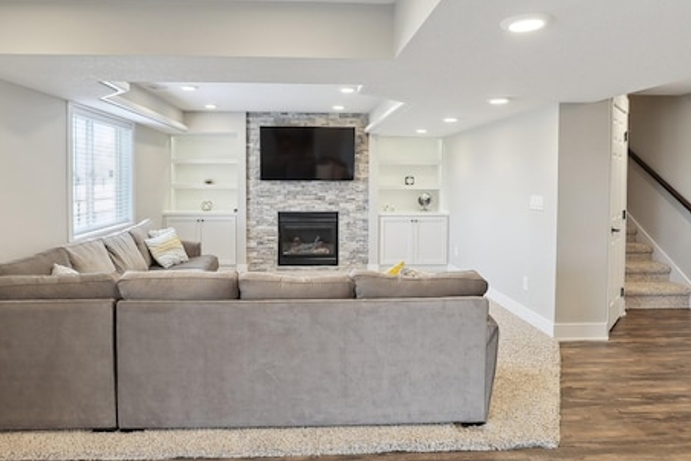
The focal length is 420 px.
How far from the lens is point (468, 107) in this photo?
4.01 m

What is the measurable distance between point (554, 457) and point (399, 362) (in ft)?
2.91

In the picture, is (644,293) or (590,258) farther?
(644,293)

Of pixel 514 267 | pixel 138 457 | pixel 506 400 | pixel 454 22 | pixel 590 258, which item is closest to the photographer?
pixel 454 22

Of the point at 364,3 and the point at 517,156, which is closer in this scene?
the point at 364,3

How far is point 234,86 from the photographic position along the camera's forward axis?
14.4 feet

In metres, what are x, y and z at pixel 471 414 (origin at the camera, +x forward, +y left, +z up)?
(2.54, -0.70, -1.04)

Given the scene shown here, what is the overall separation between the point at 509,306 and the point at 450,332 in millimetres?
2619

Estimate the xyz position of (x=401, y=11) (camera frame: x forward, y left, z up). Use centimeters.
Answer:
(216, -29, 116)

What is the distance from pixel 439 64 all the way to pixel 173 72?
170cm

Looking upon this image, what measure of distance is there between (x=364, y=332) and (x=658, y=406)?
2008mm

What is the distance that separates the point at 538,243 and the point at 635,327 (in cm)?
130

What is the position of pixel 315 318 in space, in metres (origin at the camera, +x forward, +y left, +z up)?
(2.38, 0.18, -0.48)

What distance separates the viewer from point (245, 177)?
6.25m

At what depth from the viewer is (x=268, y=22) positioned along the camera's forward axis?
225 centimetres

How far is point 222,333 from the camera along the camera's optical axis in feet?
7.64

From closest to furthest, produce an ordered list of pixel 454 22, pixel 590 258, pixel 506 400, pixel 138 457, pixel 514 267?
1. pixel 454 22
2. pixel 138 457
3. pixel 506 400
4. pixel 590 258
5. pixel 514 267

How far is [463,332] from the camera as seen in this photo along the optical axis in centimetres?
249

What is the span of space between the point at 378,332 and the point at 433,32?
1592mm

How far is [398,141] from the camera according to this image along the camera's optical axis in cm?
698

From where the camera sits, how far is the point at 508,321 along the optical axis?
4433 millimetres

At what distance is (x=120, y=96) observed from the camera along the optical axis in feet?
12.2

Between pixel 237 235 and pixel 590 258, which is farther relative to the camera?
pixel 237 235
